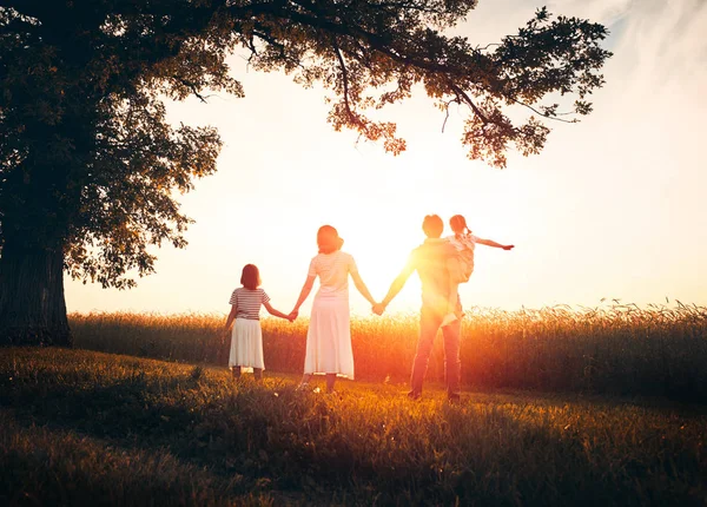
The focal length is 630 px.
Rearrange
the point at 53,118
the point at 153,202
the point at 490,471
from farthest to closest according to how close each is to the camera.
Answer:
the point at 153,202 → the point at 53,118 → the point at 490,471

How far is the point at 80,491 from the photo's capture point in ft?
18.7

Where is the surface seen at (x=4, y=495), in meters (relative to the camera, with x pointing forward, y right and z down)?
(5.70, -3.15, 2.19)

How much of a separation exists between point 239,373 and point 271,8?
10885 mm

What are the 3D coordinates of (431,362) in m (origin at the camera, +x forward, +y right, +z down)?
(18.11, 2.25, 3.12)

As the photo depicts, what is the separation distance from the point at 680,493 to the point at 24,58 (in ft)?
56.4

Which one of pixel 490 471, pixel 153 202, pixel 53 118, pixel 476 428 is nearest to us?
pixel 490 471

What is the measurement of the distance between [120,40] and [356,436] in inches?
577

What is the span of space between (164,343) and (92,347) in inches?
131

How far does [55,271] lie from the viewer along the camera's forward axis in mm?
20031

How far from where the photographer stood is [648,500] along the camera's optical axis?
219 inches

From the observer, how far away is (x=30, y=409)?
1062cm

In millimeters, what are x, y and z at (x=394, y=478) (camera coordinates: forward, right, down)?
(6496, 418, 2308)

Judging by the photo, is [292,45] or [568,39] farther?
[292,45]

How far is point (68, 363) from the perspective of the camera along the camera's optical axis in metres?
13.9

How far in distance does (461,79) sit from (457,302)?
877cm

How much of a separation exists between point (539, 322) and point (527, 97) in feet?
23.1

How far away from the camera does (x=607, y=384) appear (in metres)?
16.3

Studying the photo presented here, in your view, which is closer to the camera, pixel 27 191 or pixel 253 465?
pixel 253 465

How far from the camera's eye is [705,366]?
50.7 ft

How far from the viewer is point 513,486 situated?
5.80 m

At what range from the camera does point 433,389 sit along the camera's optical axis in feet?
51.4

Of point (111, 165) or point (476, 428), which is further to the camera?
point (111, 165)
